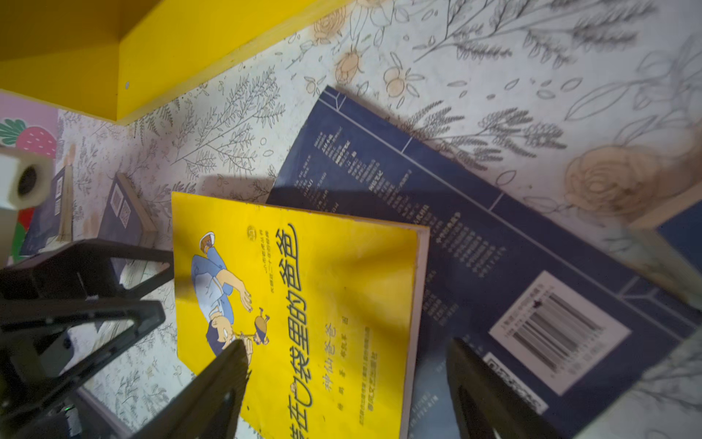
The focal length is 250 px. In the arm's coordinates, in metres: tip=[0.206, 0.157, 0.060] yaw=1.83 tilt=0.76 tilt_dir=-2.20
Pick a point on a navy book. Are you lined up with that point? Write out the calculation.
Navy book: at (569, 325)
Spot straight below the gripper: (369, 335)
Gap right in the picture ≈ 0.074 m
Gap up in the picture ≈ 0.010 m
Picture right, in the arm's axes = (cos(yaw), sin(yaw)) = (cos(1.83), sin(1.83)) = (-0.256, 0.967)
Picture up, in the arm's axes = (-sin(yaw), cos(yaw)) = (-0.967, -0.256)
Move = gap right · picture right + gap up · picture up = 0.074 · (-0.256, 0.967) + 0.010 · (-0.967, -0.256) = (-0.029, 0.069) m
New position = tip + move = (0.206, 0.157) + (-0.029, 0.069) = (0.177, 0.226) m
Length of the move = √((-0.029)² + 0.069²) = 0.075 m
Lined up (within 0.02 m)? 0.075 ≥ 0.02, so no
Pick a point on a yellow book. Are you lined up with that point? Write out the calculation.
Yellow book: at (308, 284)
Spot straight below the gripper: (369, 335)
Gap right in the picture ≈ -0.038 m
Gap up in the picture ≈ 0.018 m
Picture right, in the arm's axes = (cos(yaw), sin(yaw)) = (cos(1.83), sin(1.83)) = (-0.256, 0.967)
Picture up, in the arm's axes = (-sin(yaw), cos(yaw)) = (-0.967, -0.256)
Move = gap right · picture right + gap up · picture up = -0.038 · (-0.256, 0.967) + 0.018 · (-0.967, -0.256) = (-0.008, -0.041) m
New position = tip + move = (0.206, 0.157) + (-0.008, -0.041) = (0.198, 0.116) m
Length of the move = √((-0.008)² + (-0.041)²) = 0.042 m
Lined up (within 0.02 m)? 0.042 ≥ 0.02, so no
